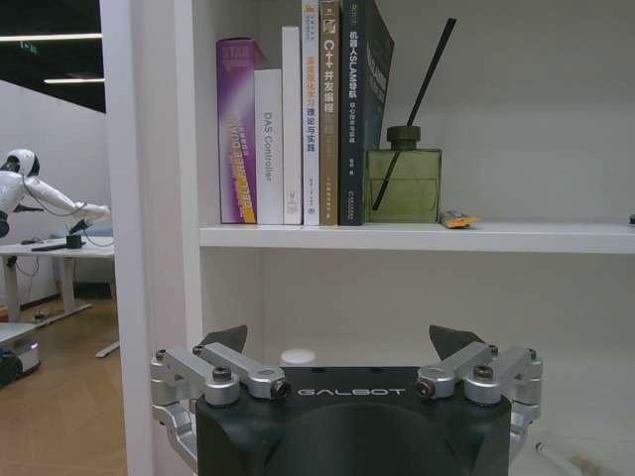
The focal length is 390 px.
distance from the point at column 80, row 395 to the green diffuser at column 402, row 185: 234 cm
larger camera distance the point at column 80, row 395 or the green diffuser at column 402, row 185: the point at column 80, row 395
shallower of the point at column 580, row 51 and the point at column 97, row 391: the point at column 580, row 51
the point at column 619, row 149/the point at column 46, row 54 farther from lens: the point at column 46, row 54
